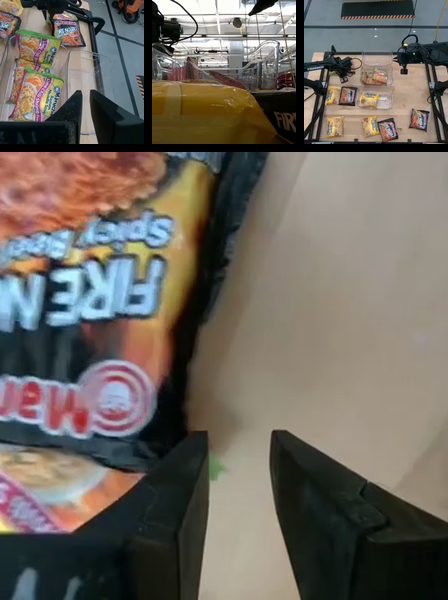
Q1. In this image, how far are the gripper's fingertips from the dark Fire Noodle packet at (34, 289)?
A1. about 8.2 cm

